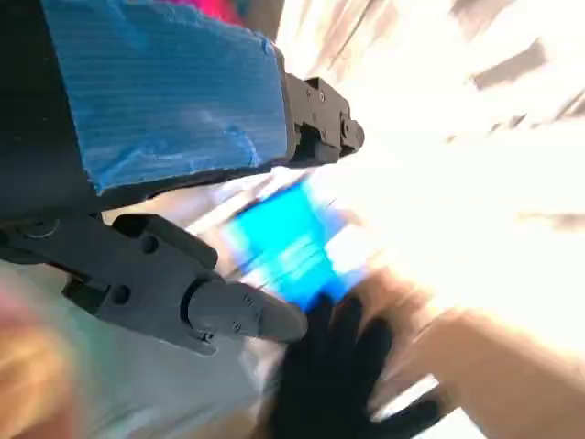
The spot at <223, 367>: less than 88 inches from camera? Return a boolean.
true
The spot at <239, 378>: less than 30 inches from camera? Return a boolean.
false
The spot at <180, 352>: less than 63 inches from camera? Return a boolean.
true
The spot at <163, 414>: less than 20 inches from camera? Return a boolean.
false
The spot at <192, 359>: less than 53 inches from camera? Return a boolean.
true
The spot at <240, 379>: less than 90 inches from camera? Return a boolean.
true
